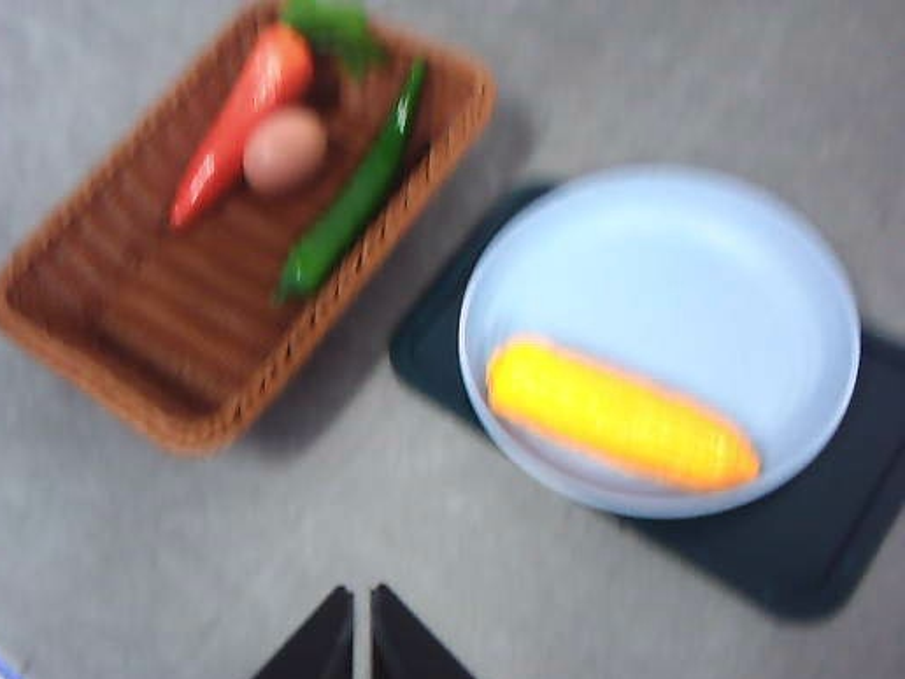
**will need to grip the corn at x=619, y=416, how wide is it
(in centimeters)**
Somewhere near 4.8 centimeters.

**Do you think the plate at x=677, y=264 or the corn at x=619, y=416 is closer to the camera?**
It's the corn.

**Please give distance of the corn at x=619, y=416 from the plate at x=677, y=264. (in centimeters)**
Around 12.7 centimeters.

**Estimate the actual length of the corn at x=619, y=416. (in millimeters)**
I make the corn at x=619, y=416 about 139 millimeters.

